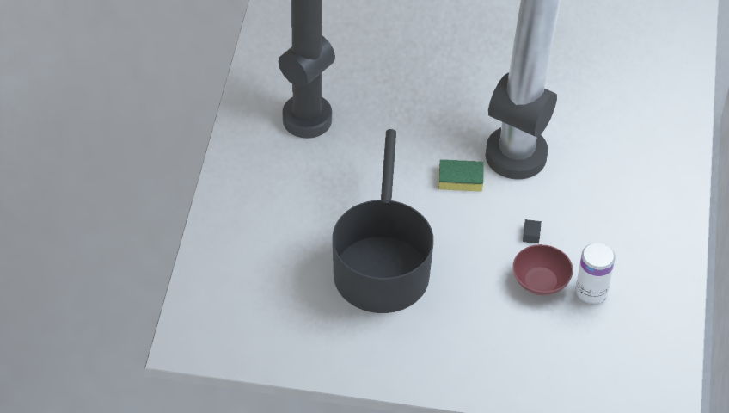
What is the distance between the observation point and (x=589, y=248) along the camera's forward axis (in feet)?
11.554

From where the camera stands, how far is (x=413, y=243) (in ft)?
12.004

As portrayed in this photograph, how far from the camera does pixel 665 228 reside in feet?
12.188

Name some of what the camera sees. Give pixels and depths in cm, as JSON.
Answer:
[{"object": "sponge", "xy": [461, 175], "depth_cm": 375.5}, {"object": "pot", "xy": [382, 249], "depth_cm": 366.1}]

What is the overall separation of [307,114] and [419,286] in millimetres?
504

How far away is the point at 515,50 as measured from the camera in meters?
3.581

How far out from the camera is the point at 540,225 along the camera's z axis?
12.081ft

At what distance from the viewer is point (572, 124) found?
12.780 feet

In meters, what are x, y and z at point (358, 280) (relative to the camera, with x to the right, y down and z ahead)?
(-0.011, 0.143, 3.495)

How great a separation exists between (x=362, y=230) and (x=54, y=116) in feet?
5.381

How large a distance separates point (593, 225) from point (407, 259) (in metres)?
0.397

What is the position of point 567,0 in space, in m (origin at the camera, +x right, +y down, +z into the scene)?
(0.468, -0.473, 4.141)

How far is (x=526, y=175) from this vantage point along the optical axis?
3780 mm

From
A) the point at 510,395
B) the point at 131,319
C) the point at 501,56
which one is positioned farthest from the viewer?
the point at 131,319

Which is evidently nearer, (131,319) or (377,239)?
(377,239)

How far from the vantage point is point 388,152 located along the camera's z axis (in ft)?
11.985

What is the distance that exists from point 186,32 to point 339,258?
1.898m

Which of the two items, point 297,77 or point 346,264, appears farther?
point 297,77
